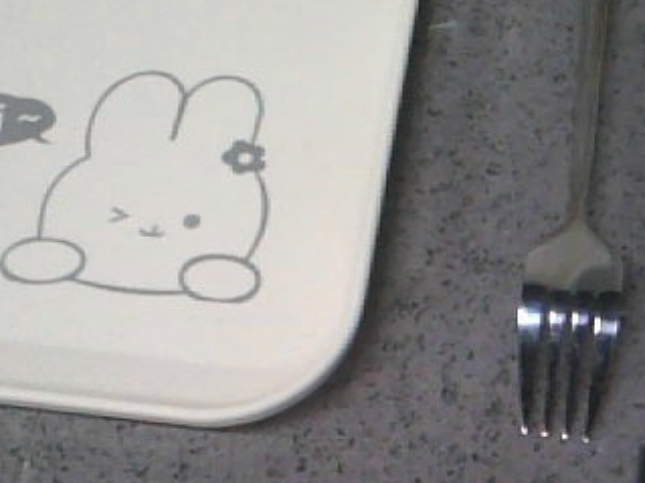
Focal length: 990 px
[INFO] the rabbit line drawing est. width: 5.8 cm
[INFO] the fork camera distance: 24.1 cm
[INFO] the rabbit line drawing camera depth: 26.5 cm
